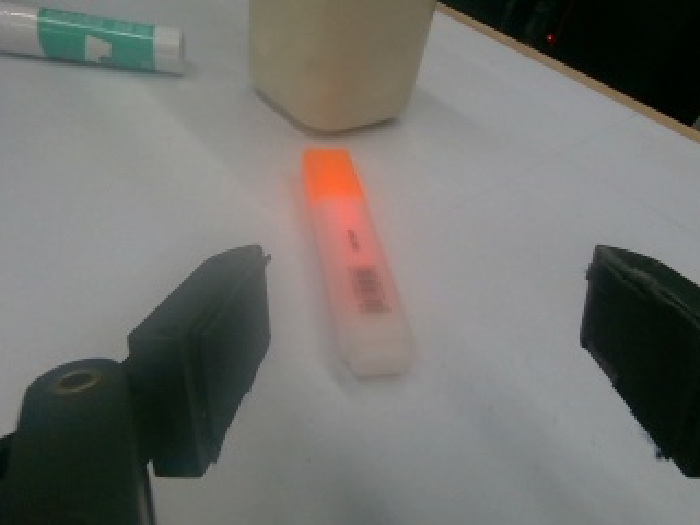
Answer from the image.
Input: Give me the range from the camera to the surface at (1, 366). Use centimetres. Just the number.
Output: 14.6
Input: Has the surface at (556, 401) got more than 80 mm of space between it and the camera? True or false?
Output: True.
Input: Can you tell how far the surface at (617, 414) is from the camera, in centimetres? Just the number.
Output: 16.4
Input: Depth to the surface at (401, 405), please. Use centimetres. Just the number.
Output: 15.5
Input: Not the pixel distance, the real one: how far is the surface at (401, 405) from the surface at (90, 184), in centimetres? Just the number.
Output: 15.9
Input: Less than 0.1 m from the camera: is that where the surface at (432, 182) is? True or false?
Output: False.
